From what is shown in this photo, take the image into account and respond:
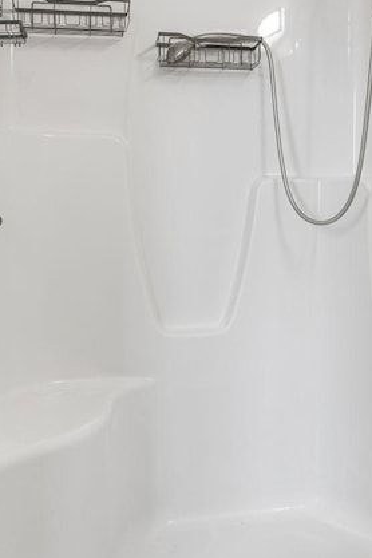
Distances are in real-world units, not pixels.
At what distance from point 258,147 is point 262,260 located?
1.23 ft

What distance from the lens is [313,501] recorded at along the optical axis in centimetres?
216

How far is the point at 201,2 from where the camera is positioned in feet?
6.70

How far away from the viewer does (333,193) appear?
2126 millimetres

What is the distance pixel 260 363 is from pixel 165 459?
42 centimetres

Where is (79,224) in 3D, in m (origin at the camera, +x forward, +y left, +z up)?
(2.04, 0.32, 0.18)

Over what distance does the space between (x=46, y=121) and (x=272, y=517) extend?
1.42 meters

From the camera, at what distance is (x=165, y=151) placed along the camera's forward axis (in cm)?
208

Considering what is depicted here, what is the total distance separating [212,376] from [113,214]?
60 centimetres

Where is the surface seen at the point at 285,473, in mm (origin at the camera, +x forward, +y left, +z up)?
(2176, -335, -627)

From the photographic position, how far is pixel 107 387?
2032 mm

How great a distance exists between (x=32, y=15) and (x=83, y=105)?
12.0 inches

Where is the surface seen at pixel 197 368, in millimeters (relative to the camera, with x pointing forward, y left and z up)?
(2119, -44, -277)

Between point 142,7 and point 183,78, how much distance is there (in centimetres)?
26

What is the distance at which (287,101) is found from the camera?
6.93 ft

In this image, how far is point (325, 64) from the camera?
2.12 m

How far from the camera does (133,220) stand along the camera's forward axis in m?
2.08

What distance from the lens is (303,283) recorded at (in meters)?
2.18
